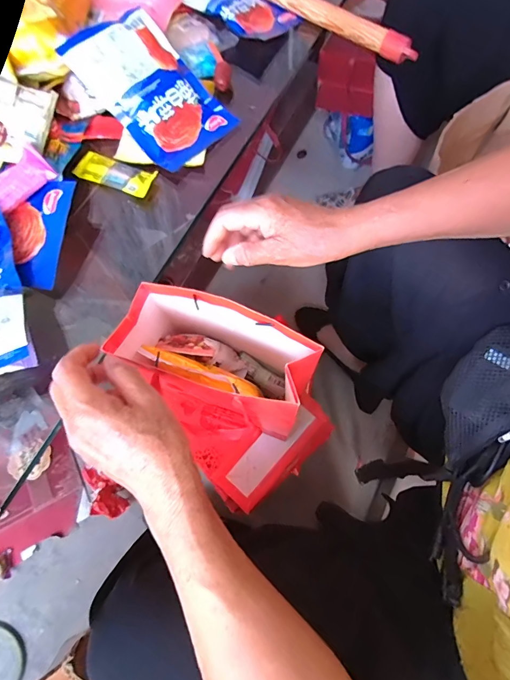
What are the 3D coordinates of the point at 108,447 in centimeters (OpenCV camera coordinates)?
(-10.4, 7.7, 25.8)

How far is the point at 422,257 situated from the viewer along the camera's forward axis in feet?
1.310

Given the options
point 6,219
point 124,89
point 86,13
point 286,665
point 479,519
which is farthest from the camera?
point 86,13

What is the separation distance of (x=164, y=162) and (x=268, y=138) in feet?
1.532

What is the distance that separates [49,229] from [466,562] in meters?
0.502

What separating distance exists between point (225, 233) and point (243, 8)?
15.32 inches

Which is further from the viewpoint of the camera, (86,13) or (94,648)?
(86,13)

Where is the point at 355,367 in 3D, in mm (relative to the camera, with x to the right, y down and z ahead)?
(213, 59, 767)

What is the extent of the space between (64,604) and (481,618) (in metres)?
0.727

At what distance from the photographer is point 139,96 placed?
1.391ft

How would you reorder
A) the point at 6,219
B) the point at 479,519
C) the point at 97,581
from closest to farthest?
the point at 479,519
the point at 6,219
the point at 97,581

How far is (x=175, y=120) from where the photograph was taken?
0.441 metres

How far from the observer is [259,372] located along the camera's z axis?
1.609ft

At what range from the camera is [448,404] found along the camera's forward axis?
36.6 centimetres

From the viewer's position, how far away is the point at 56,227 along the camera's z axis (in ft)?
1.265

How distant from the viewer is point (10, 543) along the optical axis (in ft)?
2.325

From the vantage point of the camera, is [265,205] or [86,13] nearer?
[265,205]

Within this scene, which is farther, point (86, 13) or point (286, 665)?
point (86, 13)

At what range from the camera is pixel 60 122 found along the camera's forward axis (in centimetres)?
43.6

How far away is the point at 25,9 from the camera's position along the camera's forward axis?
0.406 m

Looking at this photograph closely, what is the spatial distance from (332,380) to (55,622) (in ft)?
2.305

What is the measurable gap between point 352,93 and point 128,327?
2.773 feet

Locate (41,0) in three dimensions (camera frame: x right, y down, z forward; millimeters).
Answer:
(-231, -366, 410)
